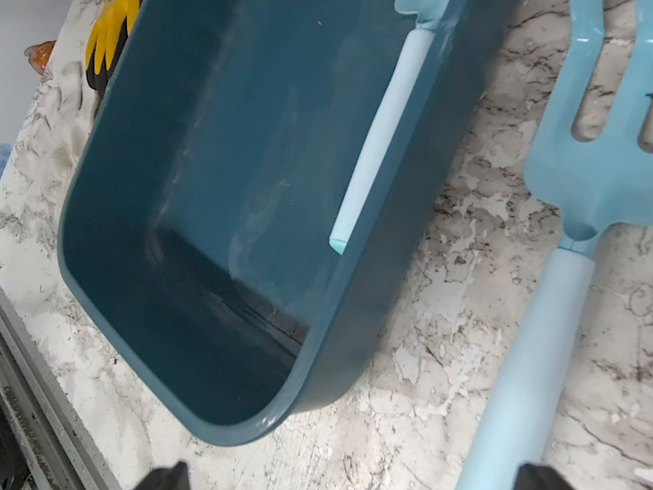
- Please report the distance between the lens and the point at (182, 466).
- About 3.8 in
- Where along the depth axis is the blue fork @ (610, 171), counting from the camera?
- About 7.4 in
- Given 10 in, is the point at (586, 349) nearer the camera than that?
- Yes
- What depth would a depth sensor at the camera report for the point at (164, 477)?
- About 3.5 in
- what is the distance from camera to the point at (261, 3) minus the distance to the point at (366, 112)
- About 2.7 in
- How far away does the point at (600, 181) sit from the point where this was shot?
- About 7.4 in
